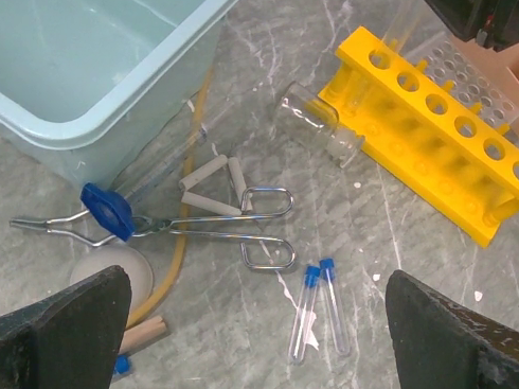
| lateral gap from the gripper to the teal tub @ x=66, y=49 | 7.9 in left |
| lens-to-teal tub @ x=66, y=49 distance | 17.4 in |
